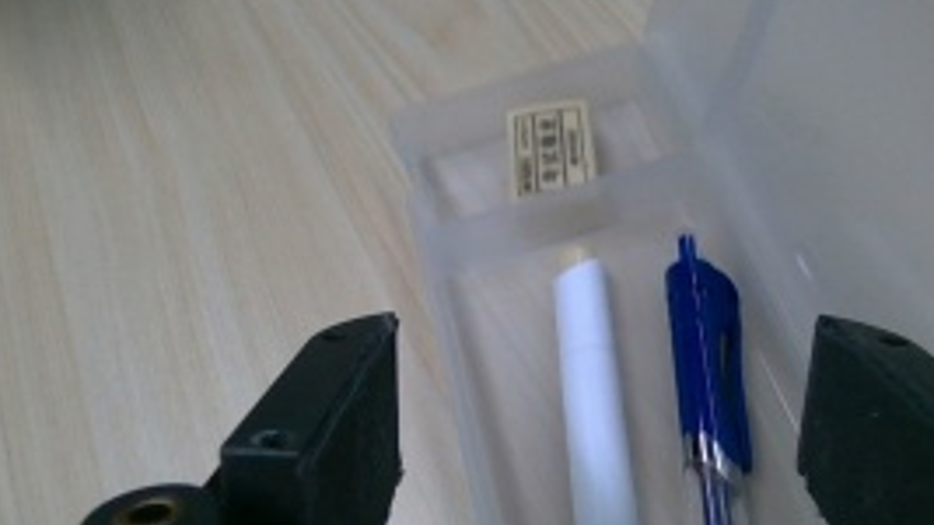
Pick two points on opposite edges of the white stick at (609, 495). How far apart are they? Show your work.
Physical size ≈ 1.4 cm
Edges: (570, 500), (636, 493)
Size in pixels = √((636 - 570)² + (500 - 493)²) = 66 px
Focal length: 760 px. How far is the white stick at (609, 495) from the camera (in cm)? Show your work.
Distance = focal length × physical size / size in pixels = 760 × 1.4 / 66 = 16.1 cm
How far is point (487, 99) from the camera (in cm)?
22.8
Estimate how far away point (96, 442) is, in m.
0.19
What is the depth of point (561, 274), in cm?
18.2
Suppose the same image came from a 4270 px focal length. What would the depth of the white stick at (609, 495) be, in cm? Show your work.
Distance = focal length × physical size / size in pixels = 4270 × 1.4 / 66 = 90.6 cm
